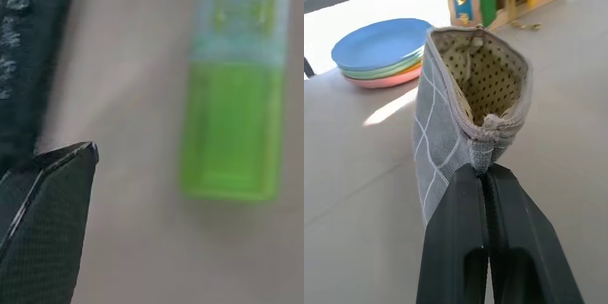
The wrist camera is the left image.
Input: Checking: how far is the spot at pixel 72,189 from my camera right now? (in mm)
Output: 88 mm
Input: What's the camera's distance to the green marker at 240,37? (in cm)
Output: 11.0 cm
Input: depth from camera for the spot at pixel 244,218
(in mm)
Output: 113 mm
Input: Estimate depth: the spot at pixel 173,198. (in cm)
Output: 11.6 cm
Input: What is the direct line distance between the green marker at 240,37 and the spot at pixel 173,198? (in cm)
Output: 4.6 cm
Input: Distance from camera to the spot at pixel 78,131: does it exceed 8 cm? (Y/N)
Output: Y
